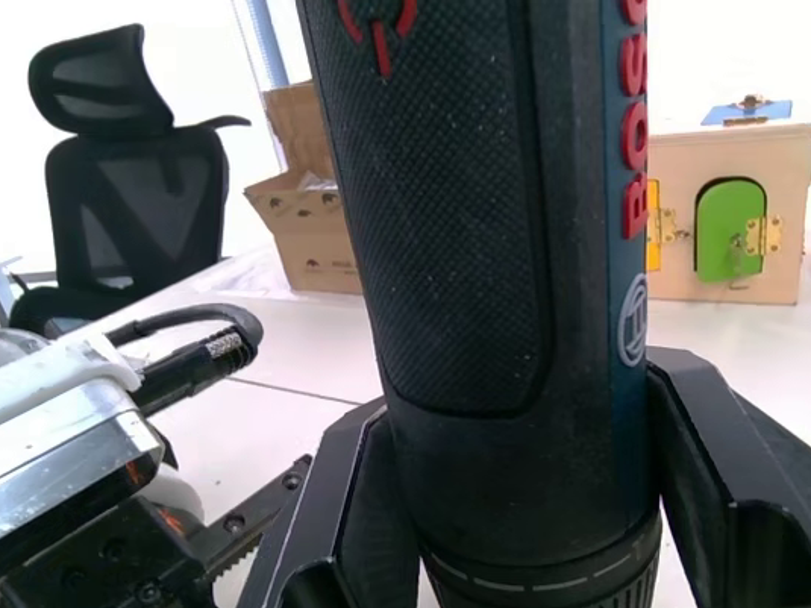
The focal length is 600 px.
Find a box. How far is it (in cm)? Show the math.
Pixel: (726, 185)
Edge pixels: (730, 301), (735, 126)
Size in the image = √((735 - 730)² + (301 - 126)²) = 175 px
Real size ≈ 12.2 cm
Distance from the camera = focal length · real size / size in the image = 600 · 12.2 / 175 = 41.8 cm
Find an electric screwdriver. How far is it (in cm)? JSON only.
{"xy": [487, 120], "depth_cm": 5.6}
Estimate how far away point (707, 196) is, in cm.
40.8
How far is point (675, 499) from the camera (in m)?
0.075
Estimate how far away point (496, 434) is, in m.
0.069
